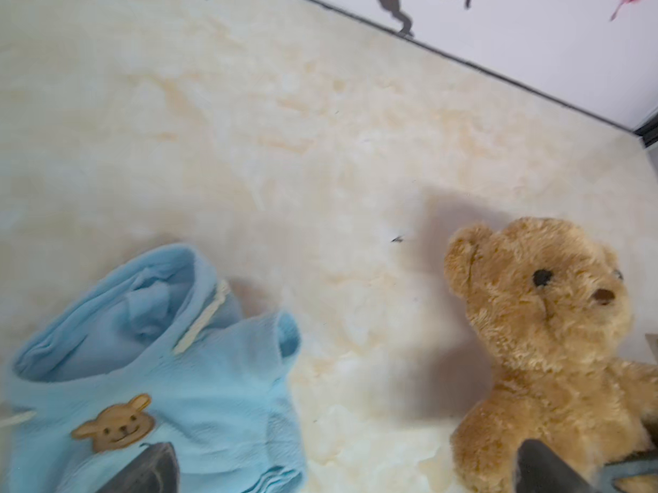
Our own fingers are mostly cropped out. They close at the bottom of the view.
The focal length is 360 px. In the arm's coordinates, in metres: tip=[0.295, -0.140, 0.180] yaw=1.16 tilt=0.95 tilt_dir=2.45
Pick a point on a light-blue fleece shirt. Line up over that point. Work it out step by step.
Light-blue fleece shirt: pixel (99, 358)
Spot straight below the gripper: (248, 449)
Offset right in the image: about -0.095 m
Offset up in the image: about 0.048 m
Image right, in the arm's axes = (cos(yaw), sin(yaw)) = (cos(1.16), sin(1.16)) = (0.399, 0.917)
Image up, in the arm's axes = (-sin(yaw), cos(yaw)) = (-0.917, 0.399)
Move = offset right * image right + offset up * image up = -0.095 * (0.399, 0.917) + 0.048 * (-0.917, 0.399) = (-0.082, -0.068) m
Goal = tip + move = (0.295, -0.140) + (-0.082, -0.068) = (0.213, -0.208) m
Distance to move = sqrt((-0.082)^2 + (-0.068)^2) = 0.107 m
Lined up already (within 0.02 m)? 0.107 >= 0.02, so no
